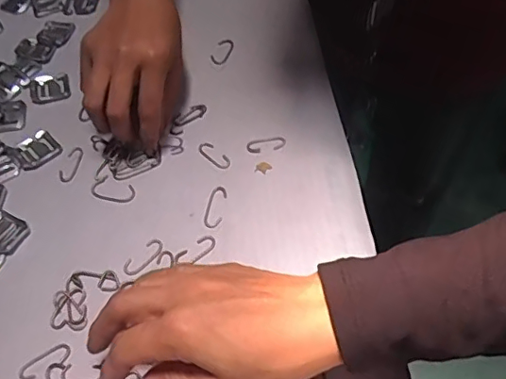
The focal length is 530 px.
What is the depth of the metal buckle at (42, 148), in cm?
44.1
